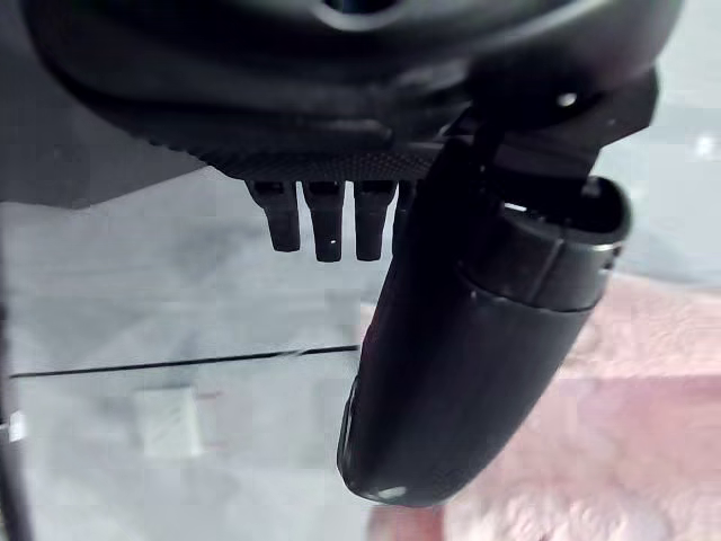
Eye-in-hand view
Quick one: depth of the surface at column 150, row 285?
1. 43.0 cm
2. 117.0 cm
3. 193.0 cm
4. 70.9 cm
1. 43.0 cm
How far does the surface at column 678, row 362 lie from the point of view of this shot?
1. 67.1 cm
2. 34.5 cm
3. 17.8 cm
3. 17.8 cm
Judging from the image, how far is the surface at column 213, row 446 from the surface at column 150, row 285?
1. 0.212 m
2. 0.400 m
1. 0.212 m
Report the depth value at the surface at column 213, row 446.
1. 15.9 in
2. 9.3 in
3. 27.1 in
1. 15.9 in
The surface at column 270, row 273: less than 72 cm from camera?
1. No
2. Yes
2. Yes
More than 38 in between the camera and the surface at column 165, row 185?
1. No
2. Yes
1. No
